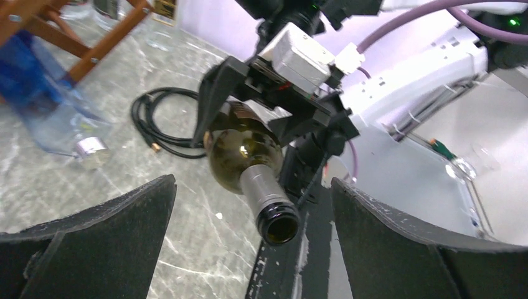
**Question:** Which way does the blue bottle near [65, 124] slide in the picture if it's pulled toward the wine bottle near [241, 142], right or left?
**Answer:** Right

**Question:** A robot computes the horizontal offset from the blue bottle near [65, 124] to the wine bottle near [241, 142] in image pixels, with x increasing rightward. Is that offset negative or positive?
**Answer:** Positive

